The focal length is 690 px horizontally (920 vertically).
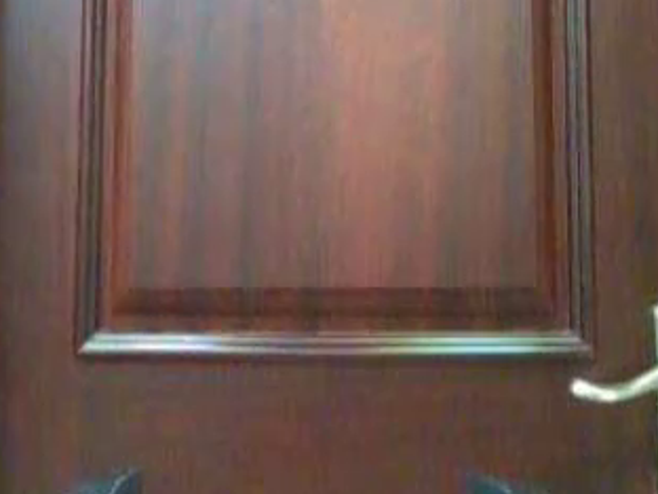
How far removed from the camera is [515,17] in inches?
24.93

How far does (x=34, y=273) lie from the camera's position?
24.22 inches

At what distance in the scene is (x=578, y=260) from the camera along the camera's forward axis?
615mm

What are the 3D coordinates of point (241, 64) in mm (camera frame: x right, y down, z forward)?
(-83, -126, 633)

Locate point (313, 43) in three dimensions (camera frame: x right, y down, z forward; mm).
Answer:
(-17, -140, 634)

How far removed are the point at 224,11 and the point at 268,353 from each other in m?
0.242

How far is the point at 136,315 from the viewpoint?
61.4cm

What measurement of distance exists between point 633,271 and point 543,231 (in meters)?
0.080

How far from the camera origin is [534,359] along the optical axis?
23.91 inches

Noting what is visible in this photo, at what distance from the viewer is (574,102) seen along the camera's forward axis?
626 millimetres

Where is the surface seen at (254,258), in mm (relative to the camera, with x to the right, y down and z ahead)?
(-70, 8, 618)

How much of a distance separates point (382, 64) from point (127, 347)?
0.990ft

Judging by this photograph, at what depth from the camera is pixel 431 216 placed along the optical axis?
0.620 m

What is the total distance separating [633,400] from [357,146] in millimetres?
287

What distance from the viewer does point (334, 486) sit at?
600mm

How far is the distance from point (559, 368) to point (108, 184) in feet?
1.382

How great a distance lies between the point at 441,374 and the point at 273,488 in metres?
0.166

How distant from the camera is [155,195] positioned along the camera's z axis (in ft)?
2.044
